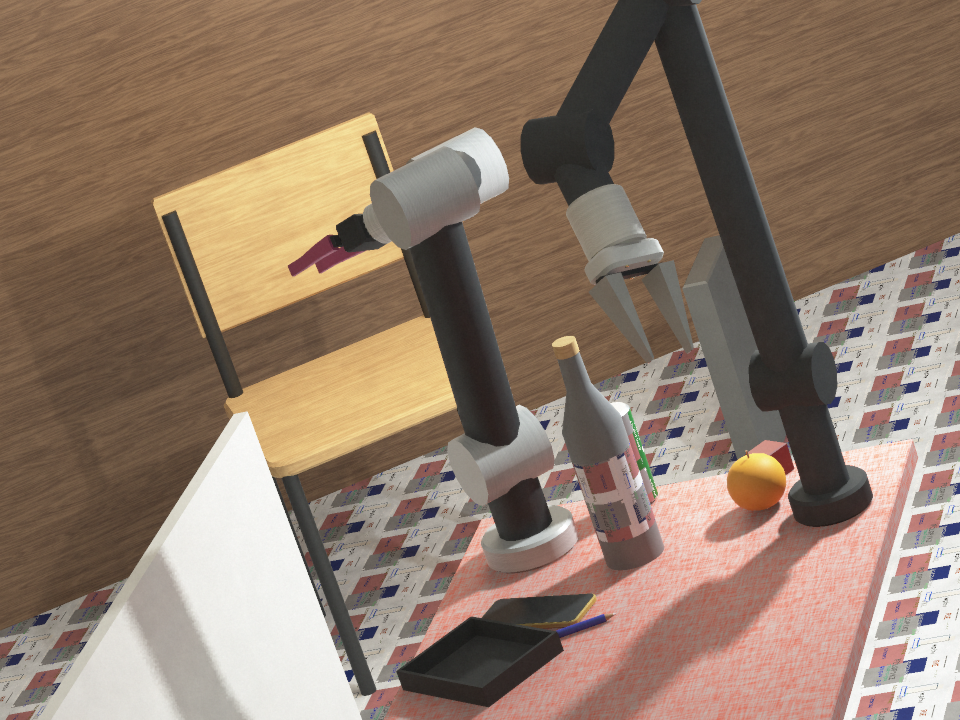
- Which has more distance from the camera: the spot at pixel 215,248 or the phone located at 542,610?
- Checking the phone located at 542,610 against the spot at pixel 215,248, the farther from the camera turns out to be the spot at pixel 215,248.
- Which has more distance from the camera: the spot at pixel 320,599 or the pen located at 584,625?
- Checking the pen located at 584,625 against the spot at pixel 320,599, the farther from the camera turns out to be the spot at pixel 320,599.
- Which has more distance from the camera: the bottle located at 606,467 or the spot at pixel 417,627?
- Checking the spot at pixel 417,627 against the bottle located at 606,467, the farther from the camera turns out to be the spot at pixel 417,627.
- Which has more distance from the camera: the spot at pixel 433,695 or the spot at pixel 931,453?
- Checking the spot at pixel 931,453 against the spot at pixel 433,695, the farther from the camera turns out to be the spot at pixel 931,453.
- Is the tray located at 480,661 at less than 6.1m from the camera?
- yes
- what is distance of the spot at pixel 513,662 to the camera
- In this image, the depth of the spot at pixel 513,662 is roughly 4.59m.
